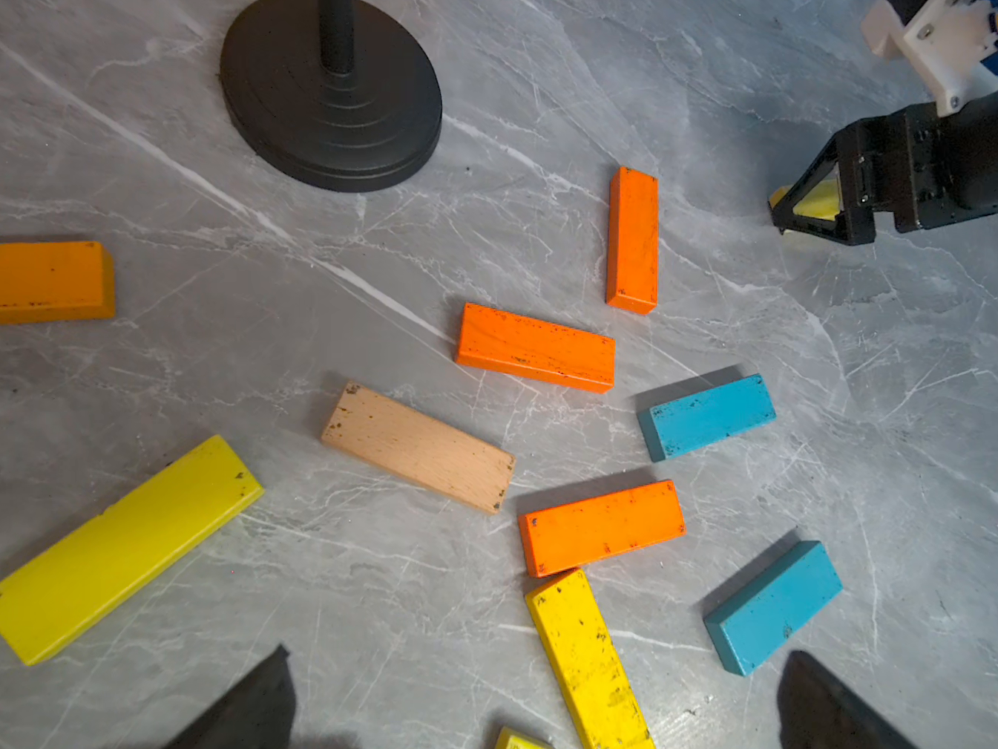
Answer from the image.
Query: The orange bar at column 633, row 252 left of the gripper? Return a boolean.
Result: false
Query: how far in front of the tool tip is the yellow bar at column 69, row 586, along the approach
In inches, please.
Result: 2.8 inches
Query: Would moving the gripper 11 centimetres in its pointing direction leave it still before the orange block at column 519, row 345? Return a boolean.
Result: true
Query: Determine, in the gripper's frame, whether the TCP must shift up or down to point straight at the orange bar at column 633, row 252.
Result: up
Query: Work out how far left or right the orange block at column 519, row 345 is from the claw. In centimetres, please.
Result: left: 1.2 centimetres
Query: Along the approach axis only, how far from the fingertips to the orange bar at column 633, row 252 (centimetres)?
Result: 25.5 centimetres
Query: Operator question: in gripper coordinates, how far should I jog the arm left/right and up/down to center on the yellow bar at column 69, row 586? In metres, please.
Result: left: 0.173 metres and down: 0.053 metres
